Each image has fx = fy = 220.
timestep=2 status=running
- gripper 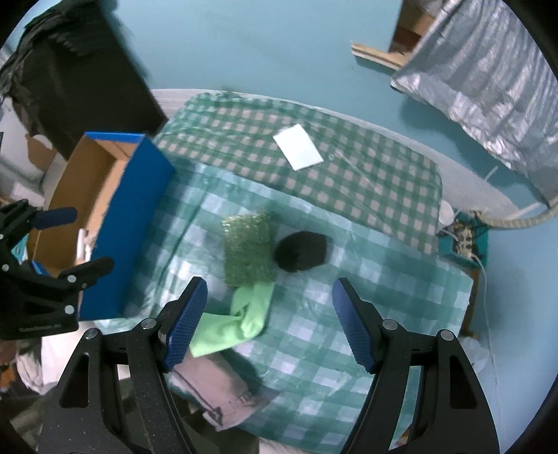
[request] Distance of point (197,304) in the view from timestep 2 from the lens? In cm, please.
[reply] around 10.1 centimeters
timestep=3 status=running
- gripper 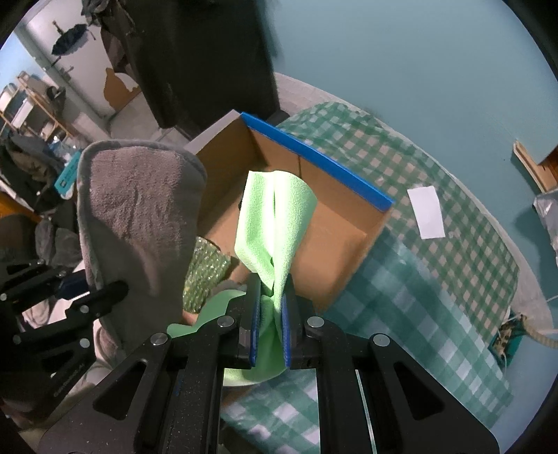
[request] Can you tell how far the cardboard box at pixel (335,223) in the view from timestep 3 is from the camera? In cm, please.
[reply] around 30.5 centimeters
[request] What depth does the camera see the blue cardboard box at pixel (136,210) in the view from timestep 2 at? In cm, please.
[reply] around 30.1 centimeters
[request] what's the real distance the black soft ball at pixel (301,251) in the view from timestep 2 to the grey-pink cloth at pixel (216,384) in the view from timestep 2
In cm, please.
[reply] around 21.2 centimeters
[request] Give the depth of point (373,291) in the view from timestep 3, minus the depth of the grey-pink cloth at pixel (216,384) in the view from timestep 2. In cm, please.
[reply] 4.7 centimeters
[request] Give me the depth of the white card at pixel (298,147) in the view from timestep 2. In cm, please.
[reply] around 73.4 centimeters
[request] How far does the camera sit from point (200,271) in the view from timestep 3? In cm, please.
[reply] around 29.3 centimeters
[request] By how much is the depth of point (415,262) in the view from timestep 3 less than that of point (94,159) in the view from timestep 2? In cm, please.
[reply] 9.1 centimeters
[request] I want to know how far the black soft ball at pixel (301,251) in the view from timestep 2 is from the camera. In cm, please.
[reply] around 26.4 centimeters
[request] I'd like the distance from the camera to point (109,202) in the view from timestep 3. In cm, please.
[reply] around 12.2 centimeters
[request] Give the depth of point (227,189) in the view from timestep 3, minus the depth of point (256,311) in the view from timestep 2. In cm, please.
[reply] 6.8 centimeters
